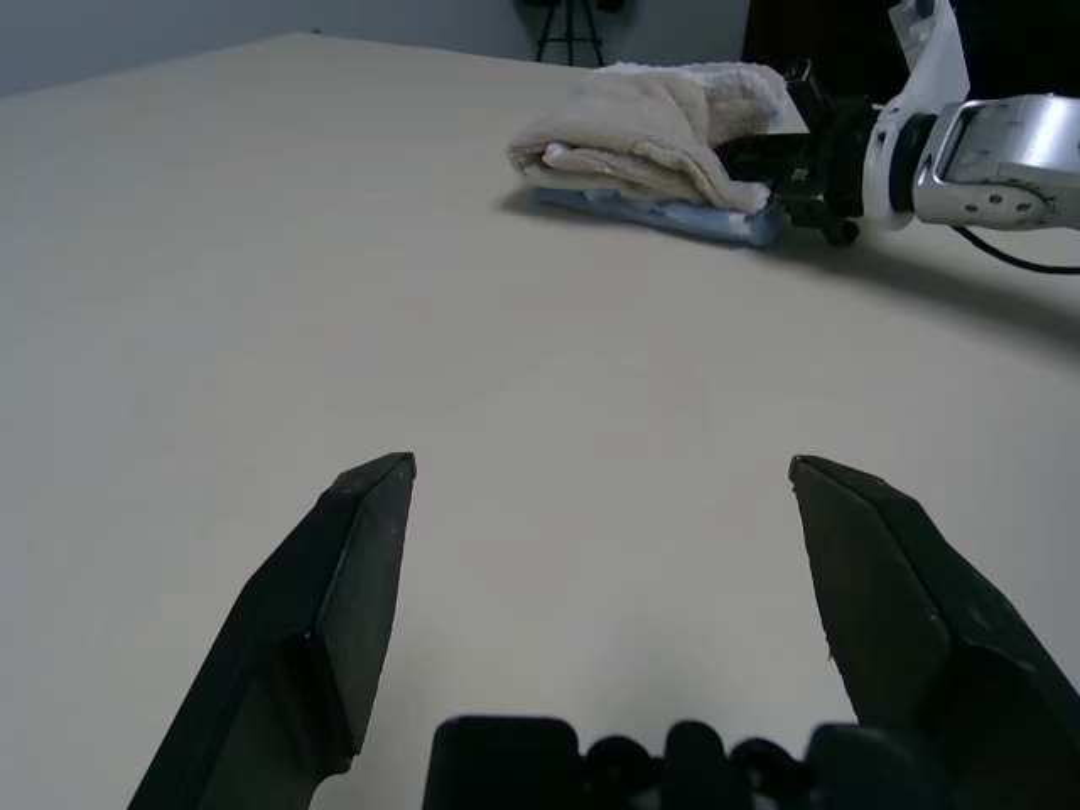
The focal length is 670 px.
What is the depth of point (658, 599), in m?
0.246
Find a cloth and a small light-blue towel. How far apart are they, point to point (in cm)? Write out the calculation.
Cloth: at (638, 130), depth ≈ 41.6 cm
Small light-blue towel: at (711, 223), depth ≈ 45.0 cm
Gap in the image plane ≈ 7.3 cm
Depth gap = 45.0 - 41.6 = 3.4 cm
Total distance = √(gap in the image plane² + depth gap²) = √(7.3² + 3.4²) = 8.1 cm
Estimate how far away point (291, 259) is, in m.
0.500
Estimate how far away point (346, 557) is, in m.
0.087
